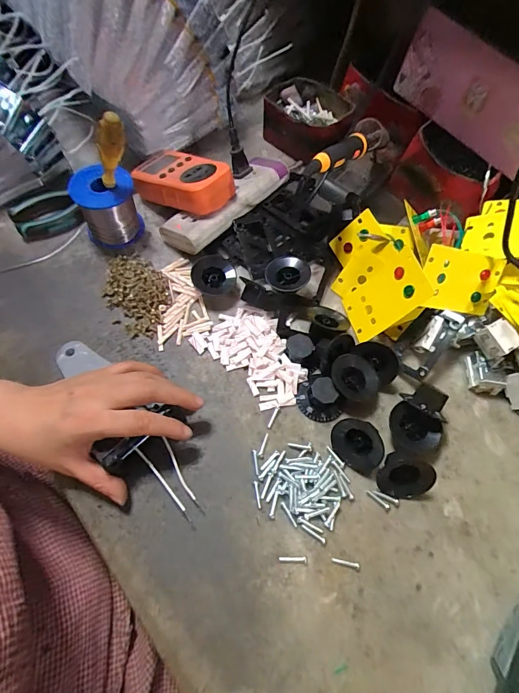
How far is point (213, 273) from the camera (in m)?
0.404
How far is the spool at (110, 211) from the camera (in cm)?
42.0
